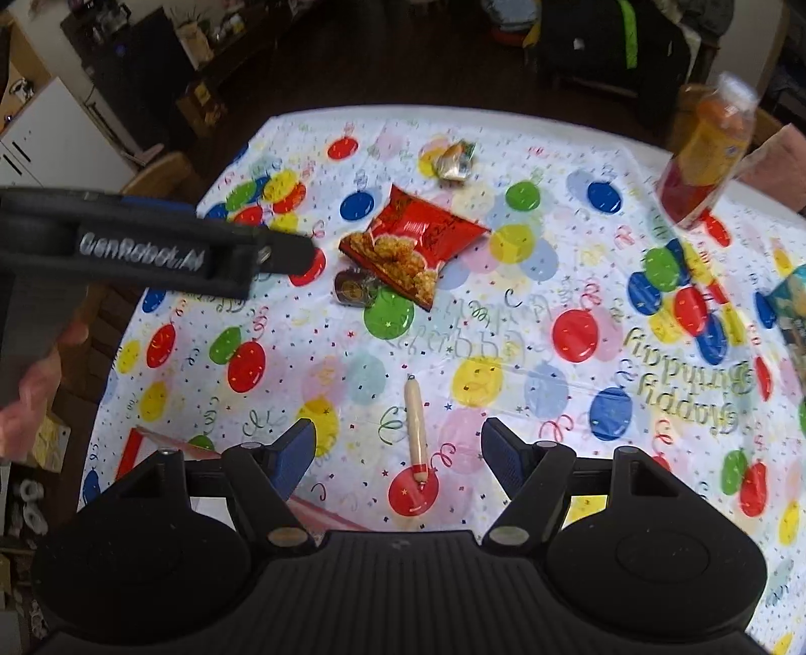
What's the camera's distance to the small dark wrapped candy?
Answer: 0.319 metres
For a two-finger grasp, how wide is the small dark wrapped candy?
Answer: 0.039 metres
Depth to the red snack bag, please.
Answer: 0.303 metres
Could you check which is nearer to the camera, the box or the thin sausage stick?
Answer: the box
What distance is the small wrapped bun from the camera at?
Answer: 0.358 metres
